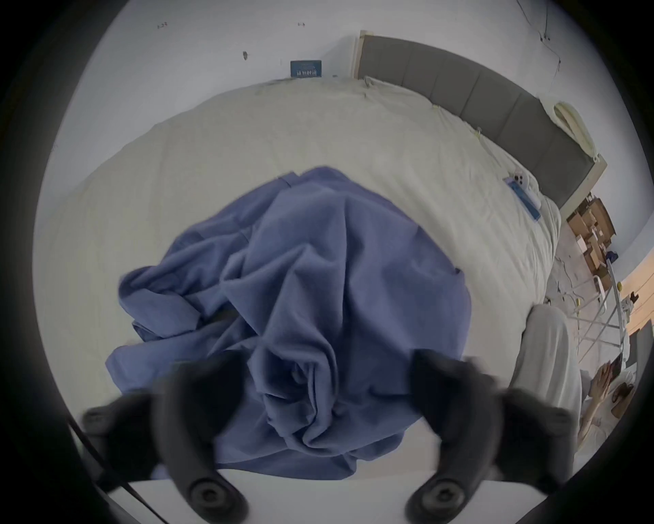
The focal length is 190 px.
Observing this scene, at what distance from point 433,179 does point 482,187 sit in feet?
0.518

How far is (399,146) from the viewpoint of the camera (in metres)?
0.325

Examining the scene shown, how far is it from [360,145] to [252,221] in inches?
9.70

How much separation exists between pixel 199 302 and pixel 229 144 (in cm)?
29.4

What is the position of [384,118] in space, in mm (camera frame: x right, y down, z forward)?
(146, -373, 395)

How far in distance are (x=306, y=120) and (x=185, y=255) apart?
0.365m

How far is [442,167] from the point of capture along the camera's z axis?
31.4 centimetres

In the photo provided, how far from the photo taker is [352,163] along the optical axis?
0.276 meters

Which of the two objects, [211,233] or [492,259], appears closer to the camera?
[211,233]

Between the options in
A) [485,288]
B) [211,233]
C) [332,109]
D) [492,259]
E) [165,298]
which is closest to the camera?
[165,298]

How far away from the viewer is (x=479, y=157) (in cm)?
38.0

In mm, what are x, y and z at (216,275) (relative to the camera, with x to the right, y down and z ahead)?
(-108, 12, 167)

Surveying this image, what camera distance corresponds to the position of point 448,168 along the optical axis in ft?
1.036

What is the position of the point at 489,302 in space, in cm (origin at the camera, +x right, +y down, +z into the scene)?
(21.9, 5.4, 19.7)

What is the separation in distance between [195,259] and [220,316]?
64 millimetres

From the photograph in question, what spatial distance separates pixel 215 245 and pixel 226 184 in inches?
4.53

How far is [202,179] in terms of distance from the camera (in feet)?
0.772

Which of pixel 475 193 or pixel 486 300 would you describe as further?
pixel 475 193

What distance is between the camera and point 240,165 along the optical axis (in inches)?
10.01

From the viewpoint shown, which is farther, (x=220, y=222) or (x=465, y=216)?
(x=465, y=216)

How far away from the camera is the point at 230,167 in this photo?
0.251 m

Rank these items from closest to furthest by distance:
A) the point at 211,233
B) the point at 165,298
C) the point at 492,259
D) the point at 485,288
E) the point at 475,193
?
the point at 165,298 < the point at 211,233 < the point at 485,288 < the point at 492,259 < the point at 475,193

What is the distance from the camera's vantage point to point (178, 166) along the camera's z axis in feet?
0.826
